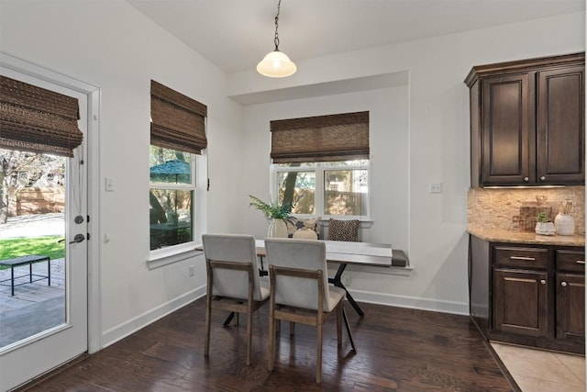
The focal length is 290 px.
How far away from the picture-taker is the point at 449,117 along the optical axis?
3.12 metres

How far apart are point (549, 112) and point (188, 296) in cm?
403

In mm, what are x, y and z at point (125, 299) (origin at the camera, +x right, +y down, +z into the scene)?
(-1516, 934, 2629)

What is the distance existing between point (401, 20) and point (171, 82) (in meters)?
2.44

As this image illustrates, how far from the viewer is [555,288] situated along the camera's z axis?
231 centimetres

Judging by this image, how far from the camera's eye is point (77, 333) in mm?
2262

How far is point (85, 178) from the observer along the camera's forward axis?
2309 mm

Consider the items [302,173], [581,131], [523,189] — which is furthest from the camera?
[302,173]

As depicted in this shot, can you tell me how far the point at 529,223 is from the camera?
9.39ft

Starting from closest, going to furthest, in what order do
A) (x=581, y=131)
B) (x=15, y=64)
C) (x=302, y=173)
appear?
(x=15, y=64)
(x=581, y=131)
(x=302, y=173)

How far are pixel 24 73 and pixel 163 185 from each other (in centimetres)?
148

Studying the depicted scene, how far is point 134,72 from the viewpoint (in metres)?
2.72

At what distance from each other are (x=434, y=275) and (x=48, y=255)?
139 inches

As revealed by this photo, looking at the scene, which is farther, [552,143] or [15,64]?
[552,143]

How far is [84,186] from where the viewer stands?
230 cm

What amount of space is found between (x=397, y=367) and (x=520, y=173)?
2006 mm

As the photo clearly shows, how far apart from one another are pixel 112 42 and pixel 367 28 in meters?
2.40

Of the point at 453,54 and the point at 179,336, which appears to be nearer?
the point at 179,336

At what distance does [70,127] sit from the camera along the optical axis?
2.18 meters

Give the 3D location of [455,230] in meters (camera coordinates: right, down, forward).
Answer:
(1.73, 0.37, 3.12)

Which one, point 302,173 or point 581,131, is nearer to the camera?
point 581,131

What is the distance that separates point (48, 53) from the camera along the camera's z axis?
6.74 ft

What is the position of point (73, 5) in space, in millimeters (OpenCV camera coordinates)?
(-1652, -1428, 2195)
